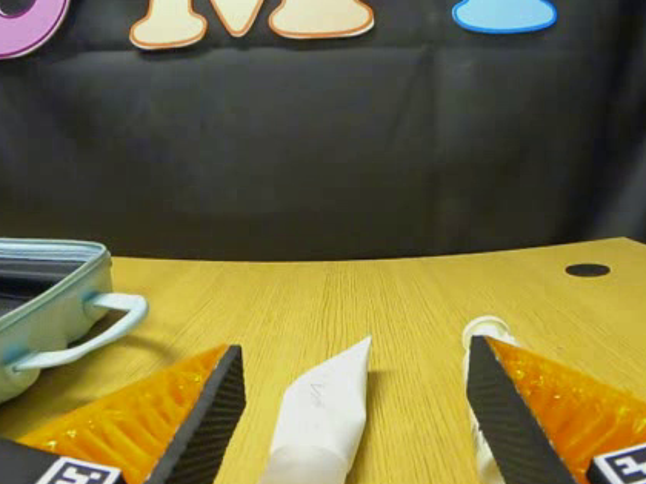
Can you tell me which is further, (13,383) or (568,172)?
(568,172)

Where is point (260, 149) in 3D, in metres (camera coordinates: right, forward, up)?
(-0.095, 0.726, 0.156)

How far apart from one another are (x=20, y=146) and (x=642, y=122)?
111.8 cm

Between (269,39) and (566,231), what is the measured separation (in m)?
0.620

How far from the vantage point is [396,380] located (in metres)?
0.368

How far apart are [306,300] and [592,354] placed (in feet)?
1.045

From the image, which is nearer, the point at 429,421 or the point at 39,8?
the point at 429,421

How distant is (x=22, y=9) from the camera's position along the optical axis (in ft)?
2.202

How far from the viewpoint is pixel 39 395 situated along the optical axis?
0.309 meters

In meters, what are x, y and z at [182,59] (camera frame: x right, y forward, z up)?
(-0.223, 0.689, 0.311)

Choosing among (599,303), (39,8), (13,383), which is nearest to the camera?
(13,383)

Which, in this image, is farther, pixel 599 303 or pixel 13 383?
pixel 599 303

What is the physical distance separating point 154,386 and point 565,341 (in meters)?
0.372

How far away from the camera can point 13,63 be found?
0.683m

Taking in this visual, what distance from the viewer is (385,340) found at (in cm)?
44.7

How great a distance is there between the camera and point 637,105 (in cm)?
73.9

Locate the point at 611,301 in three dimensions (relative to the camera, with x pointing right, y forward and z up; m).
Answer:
(0.304, 0.464, -0.089)

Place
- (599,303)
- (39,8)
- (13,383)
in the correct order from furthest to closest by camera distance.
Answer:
(39,8)
(599,303)
(13,383)

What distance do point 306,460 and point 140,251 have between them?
0.611m

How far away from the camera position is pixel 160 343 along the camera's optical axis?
431mm

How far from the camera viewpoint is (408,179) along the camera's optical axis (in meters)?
0.751

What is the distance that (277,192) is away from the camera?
0.741 m

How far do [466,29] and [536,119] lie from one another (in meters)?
0.207
